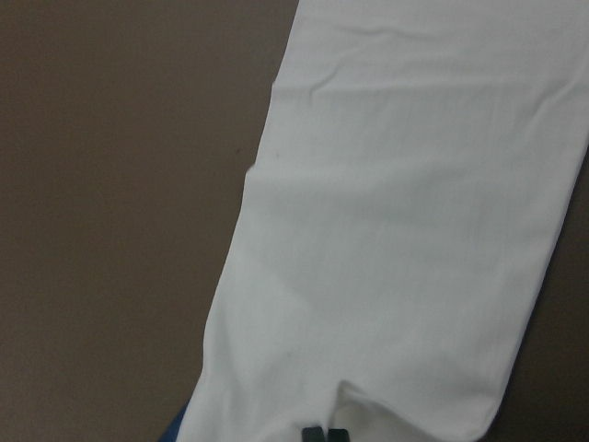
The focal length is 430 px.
So how far away from us is point (251, 182) in this picture? -> 26.6 centimeters
When you look at this picture and think about how far things are from the camera, which would you say is nearer, point (141, 288) or point (166, 89)? -> point (141, 288)
What distance separates point (571, 53) from the camera? -> 24.5 centimeters
Which is at less depth: point (337, 368) or point (71, 317)? -> point (337, 368)
How far does point (251, 182) sit from point (571, 53)? -> 20.1 centimeters
